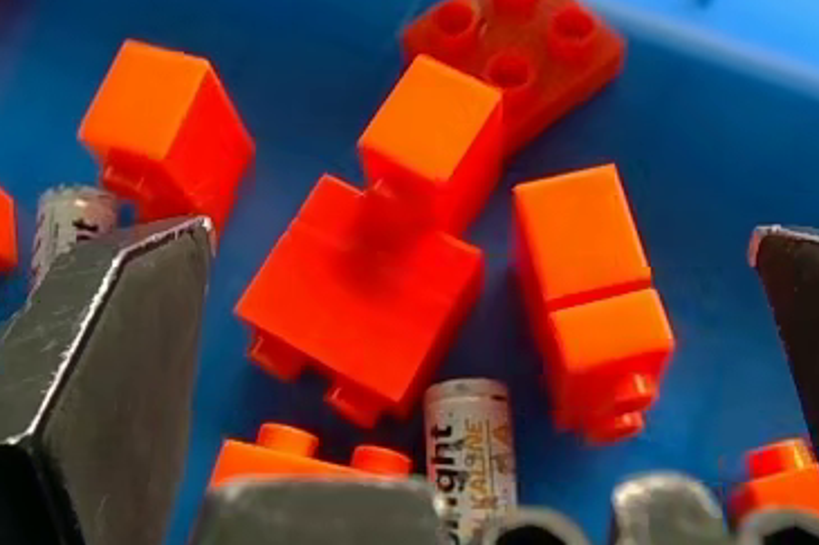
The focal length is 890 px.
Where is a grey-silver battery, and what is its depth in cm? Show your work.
Position in the image: (467, 411)
Edge pixels: (426, 467), (514, 462)
Size in the image = √((514 − 426)² + (467 − 462)²) = 88 px
Physical size ≈ 1.3 cm
Distance from the camera = focal length × physical size ÷ size in the image = 890 × 1.3 ÷ 88 = 13.1 cm
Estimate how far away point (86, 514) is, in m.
0.06
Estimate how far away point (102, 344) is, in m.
0.07
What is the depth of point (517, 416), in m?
0.14
